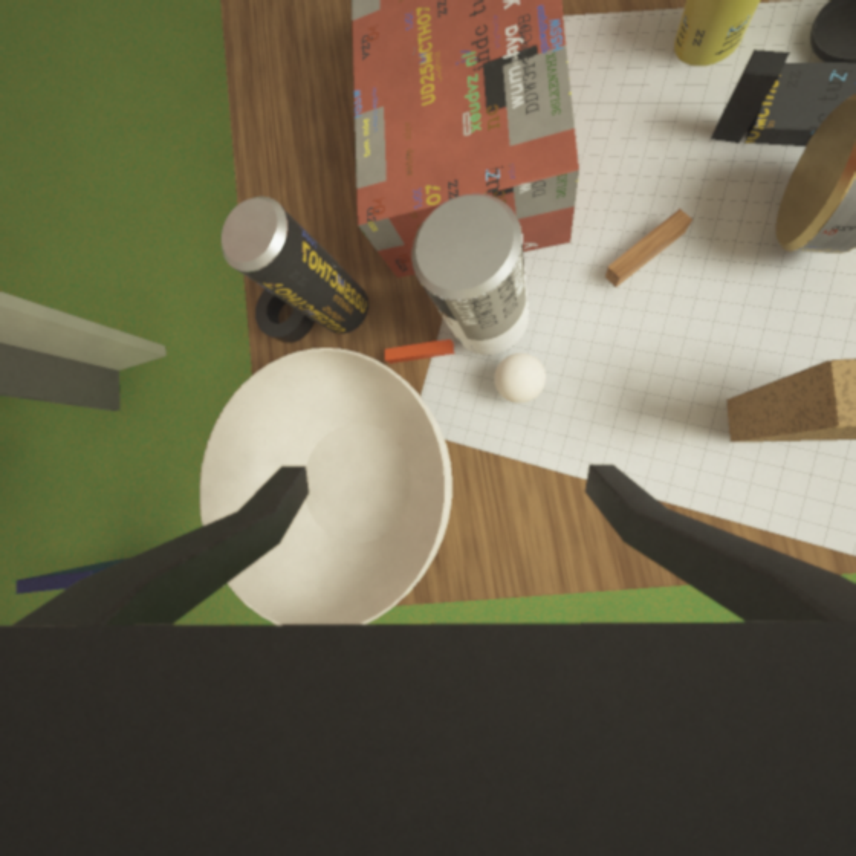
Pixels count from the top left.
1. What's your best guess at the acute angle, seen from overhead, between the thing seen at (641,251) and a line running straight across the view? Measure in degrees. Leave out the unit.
37
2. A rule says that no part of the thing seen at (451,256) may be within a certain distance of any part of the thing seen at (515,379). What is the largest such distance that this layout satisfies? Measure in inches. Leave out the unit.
0.4
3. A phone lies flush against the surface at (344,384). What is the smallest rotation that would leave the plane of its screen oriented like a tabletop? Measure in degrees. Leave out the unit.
46
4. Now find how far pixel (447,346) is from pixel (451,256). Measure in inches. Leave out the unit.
4.5
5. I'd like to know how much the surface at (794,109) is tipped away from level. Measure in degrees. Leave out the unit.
0
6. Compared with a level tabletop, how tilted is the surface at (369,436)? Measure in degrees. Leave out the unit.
0
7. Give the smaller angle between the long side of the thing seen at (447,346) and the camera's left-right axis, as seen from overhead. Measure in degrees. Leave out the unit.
3
